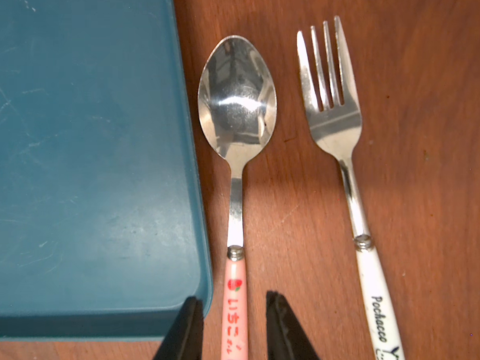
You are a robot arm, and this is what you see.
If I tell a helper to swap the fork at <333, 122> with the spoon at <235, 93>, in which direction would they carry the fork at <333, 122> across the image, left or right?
left
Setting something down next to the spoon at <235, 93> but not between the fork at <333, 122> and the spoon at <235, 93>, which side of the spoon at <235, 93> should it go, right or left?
left
